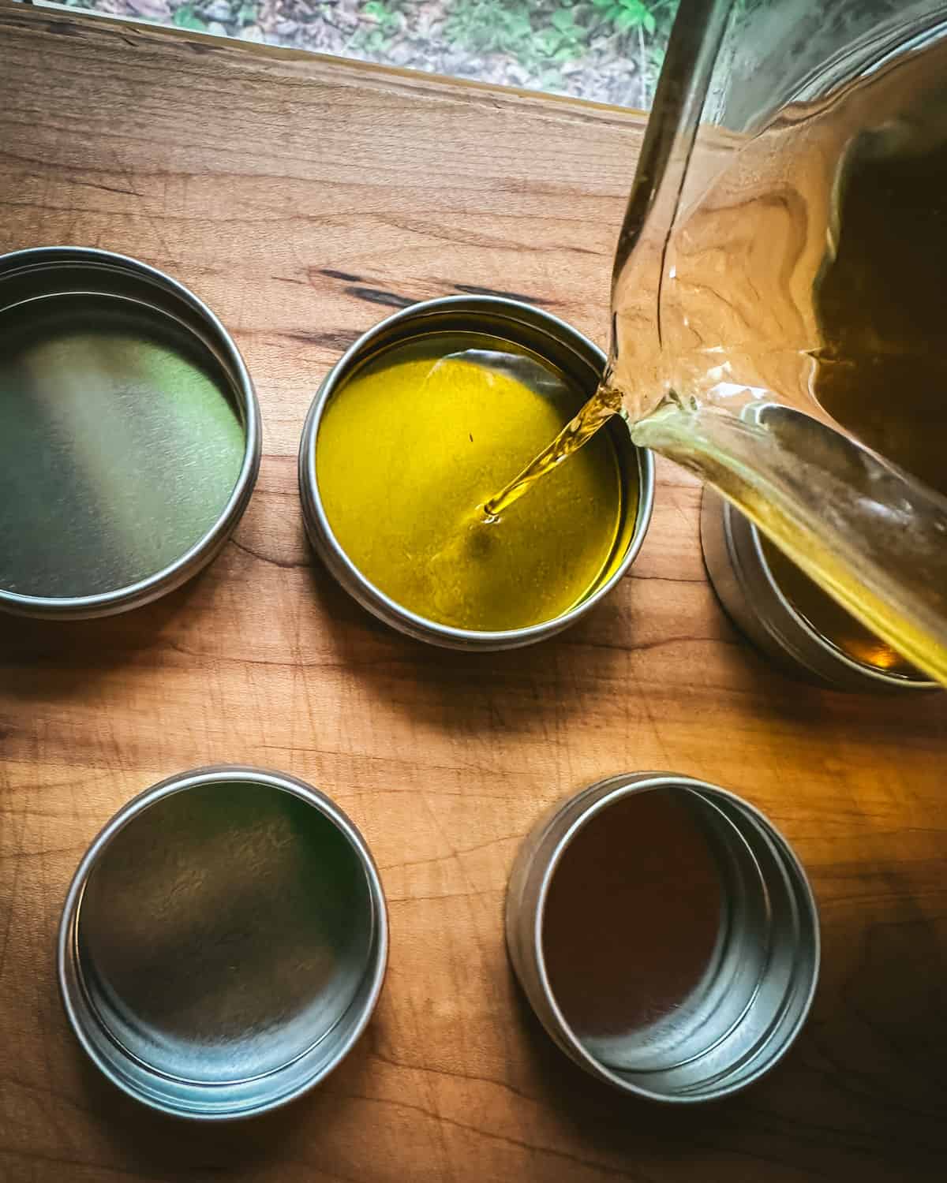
Q: Work out how far the round metal tin filled with yellow salve at <456, 456> is from the metal tin at <530, 338>. Use inches.
A: 1.1 inches
Q: Jaw opening for the round metal tin filled with yellow salve at <456, 456>? Use inches.
A: 2.7 inches
Q: width of the metal tin at <530, 338>? Use inches.
A: 2.6 inches
